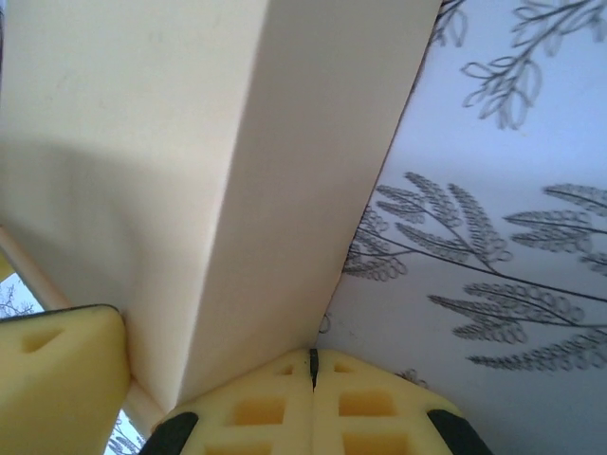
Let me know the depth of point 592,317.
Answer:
Approximately 0.061 meters.
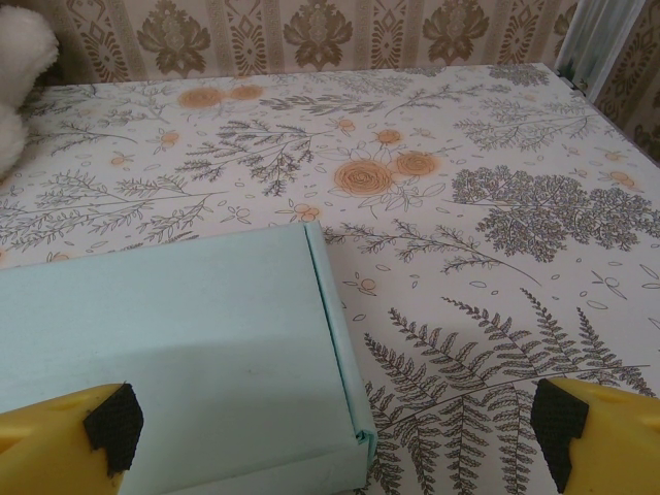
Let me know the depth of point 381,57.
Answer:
Approximately 0.427 meters.
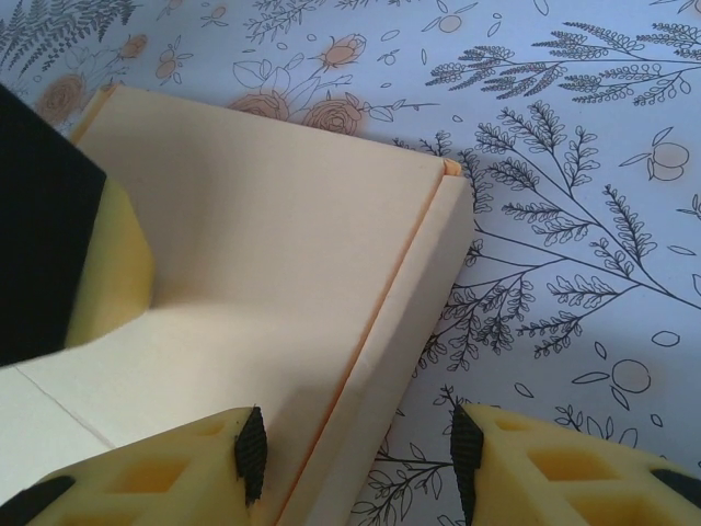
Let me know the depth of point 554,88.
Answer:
Approximately 0.151 meters.
